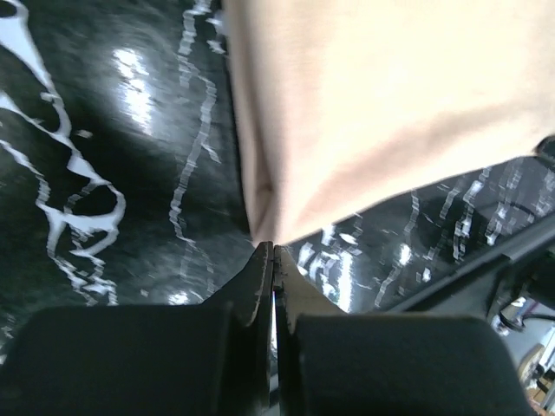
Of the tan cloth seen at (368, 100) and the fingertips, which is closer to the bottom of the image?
The fingertips.
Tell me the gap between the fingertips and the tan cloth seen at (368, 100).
8.8 cm.
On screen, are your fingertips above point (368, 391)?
Yes.
